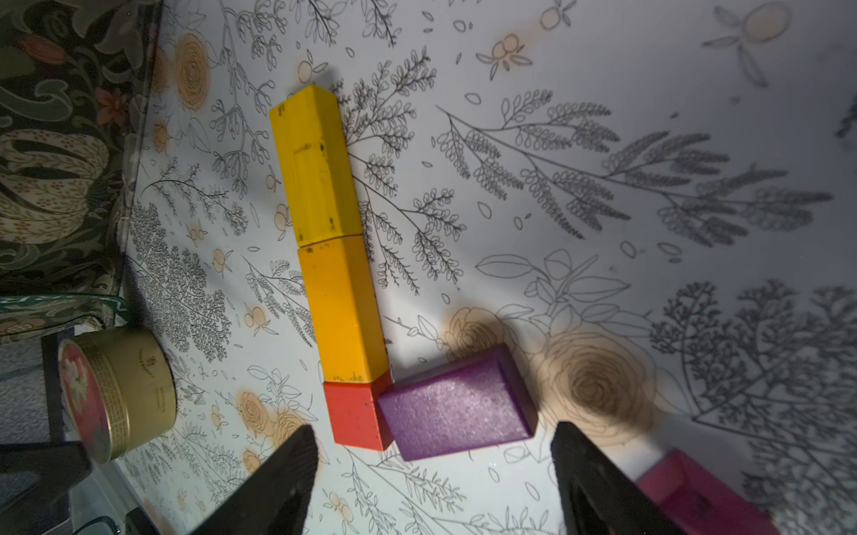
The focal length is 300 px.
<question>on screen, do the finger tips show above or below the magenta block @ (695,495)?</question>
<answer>above</answer>
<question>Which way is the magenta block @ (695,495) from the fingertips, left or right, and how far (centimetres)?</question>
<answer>right: 7.2cm</answer>
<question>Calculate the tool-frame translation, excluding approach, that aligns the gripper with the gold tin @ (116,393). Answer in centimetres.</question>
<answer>left: 23.5cm and down: 8.8cm</answer>
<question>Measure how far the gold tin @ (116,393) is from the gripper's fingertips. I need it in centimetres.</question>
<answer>26.8cm</answer>
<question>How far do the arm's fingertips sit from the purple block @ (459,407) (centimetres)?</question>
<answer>2.0cm</answer>
